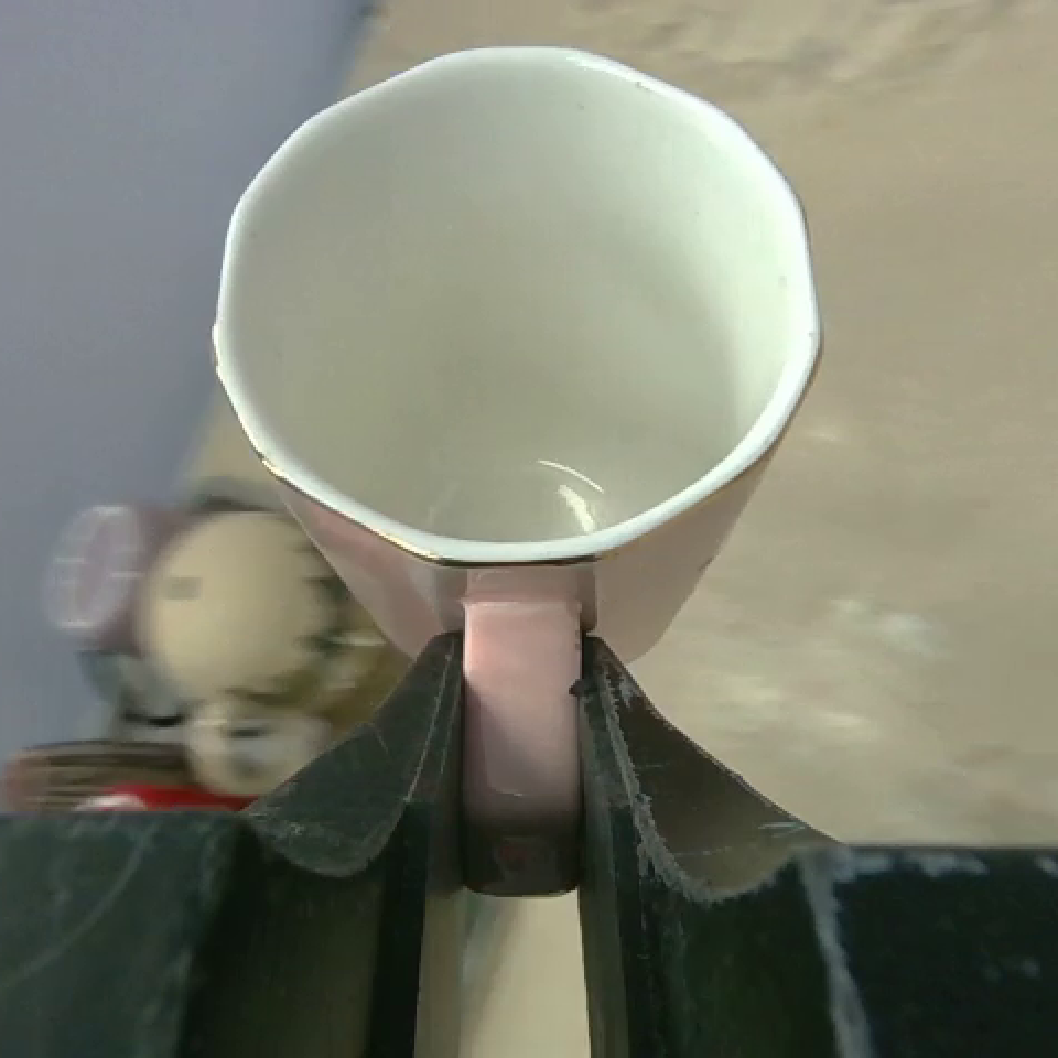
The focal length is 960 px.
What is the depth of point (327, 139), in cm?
13.9
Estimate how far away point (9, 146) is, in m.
0.577
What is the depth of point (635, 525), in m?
0.116
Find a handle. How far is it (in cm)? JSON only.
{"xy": [523, 803], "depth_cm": 11.4}
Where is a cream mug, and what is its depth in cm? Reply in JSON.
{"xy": [516, 320], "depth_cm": 17.3}
